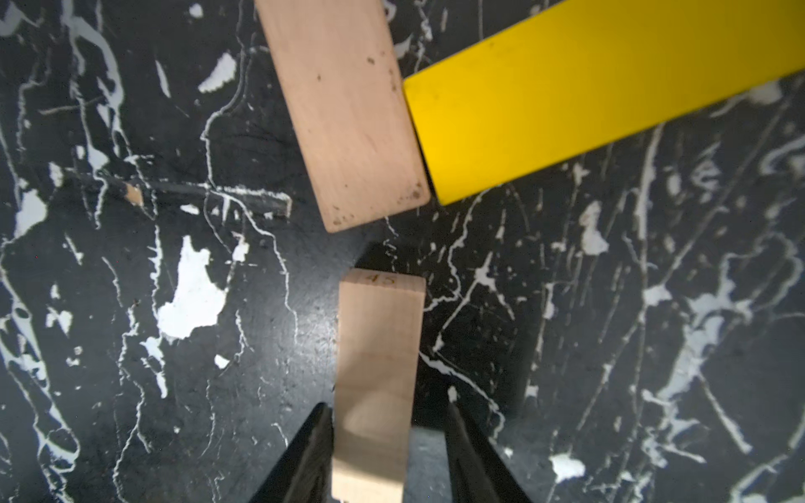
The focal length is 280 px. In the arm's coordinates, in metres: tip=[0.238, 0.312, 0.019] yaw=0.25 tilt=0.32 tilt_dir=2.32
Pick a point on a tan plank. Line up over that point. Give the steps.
Tan plank: pixel (331, 47)
Where the gripper would land: (393, 415)
Gap right in the picture ≈ -0.014 m
Gap up in the picture ≈ 0.102 m
Picture right, in the arm's axes = (cos(yaw), sin(yaw)) = (cos(0.25), sin(0.25)) = (0.969, 0.247)
Picture up, in the arm's axes = (-sin(yaw), cos(yaw)) = (-0.247, 0.969)
Move = gap right × picture right + gap up × picture up = -0.014 × (0.969, 0.247) + 0.102 × (-0.247, 0.969) = (-0.039, 0.095) m
Target = tip + move = (0.238, 0.312) + (-0.039, 0.095) = (0.199, 0.407) m
Distance to move = √((-0.039)² + 0.095²) = 0.103 m
Lined up already (within 0.02 m)? 0.103 ≥ 0.02, so no
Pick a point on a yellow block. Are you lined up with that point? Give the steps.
Yellow block: pixel (599, 68)
Where the gripper would land: (393, 415)
Gap right in the picture ≈ 0.047 m
Gap up in the picture ≈ 0.093 m
Picture right, in the arm's axes = (cos(yaw), sin(yaw)) = (cos(0.25), sin(0.25)) = (0.969, 0.247)
Picture up, in the arm's axes = (-sin(yaw), cos(yaw)) = (-0.247, 0.969)
Move = gap right × picture right + gap up × picture up = 0.047 × (0.969, 0.247) + 0.093 × (-0.247, 0.969) = (0.023, 0.102) m
Target = tip + move = (0.238, 0.312) + (0.023, 0.102) = (0.261, 0.414) m
Distance to move = √(0.023² + 0.102²) = 0.105 m
Lined up (within 0.02 m)? 0.105 ≥ 0.02, so no
